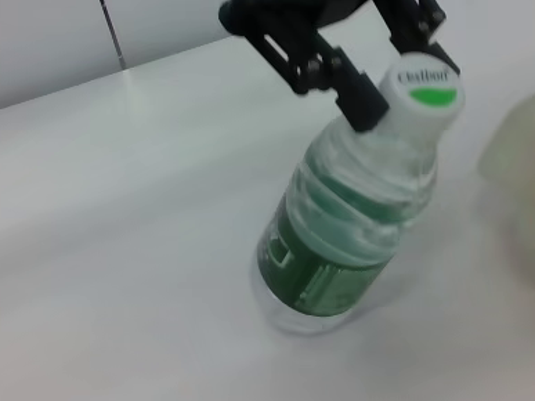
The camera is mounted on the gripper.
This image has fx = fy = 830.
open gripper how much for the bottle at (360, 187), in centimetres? I'd say 5.6 cm.
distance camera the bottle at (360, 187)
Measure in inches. It's 14.2 in away.
